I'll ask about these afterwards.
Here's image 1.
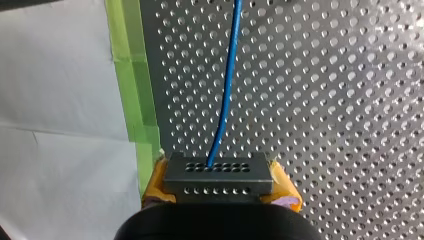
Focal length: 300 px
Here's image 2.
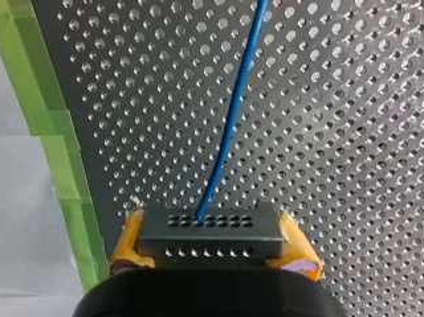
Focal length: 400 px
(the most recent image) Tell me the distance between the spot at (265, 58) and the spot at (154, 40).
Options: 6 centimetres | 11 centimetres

11 centimetres

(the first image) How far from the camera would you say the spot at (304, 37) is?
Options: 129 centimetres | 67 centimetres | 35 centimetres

35 centimetres

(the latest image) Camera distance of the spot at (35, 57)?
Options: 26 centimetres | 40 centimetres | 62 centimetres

40 centimetres

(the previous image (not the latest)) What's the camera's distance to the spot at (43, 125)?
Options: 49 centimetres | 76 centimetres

49 centimetres

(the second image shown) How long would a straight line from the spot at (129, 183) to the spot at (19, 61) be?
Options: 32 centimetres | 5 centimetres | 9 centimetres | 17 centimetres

17 centimetres

